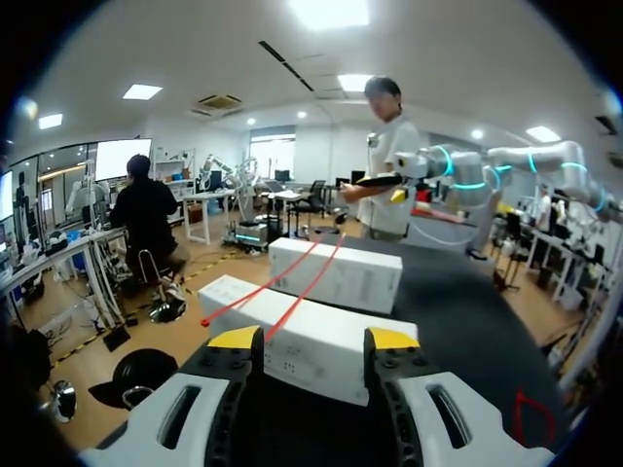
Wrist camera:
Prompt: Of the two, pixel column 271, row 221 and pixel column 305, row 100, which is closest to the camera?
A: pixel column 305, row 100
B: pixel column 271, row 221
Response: B

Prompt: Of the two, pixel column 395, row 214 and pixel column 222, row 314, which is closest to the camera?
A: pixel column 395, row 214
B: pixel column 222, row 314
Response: B

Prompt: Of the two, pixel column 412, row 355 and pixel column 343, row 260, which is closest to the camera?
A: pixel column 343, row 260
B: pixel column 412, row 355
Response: B

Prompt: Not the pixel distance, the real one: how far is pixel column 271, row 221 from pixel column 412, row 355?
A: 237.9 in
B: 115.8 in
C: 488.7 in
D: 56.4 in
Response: B

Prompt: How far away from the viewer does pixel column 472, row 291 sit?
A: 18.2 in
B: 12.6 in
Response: A

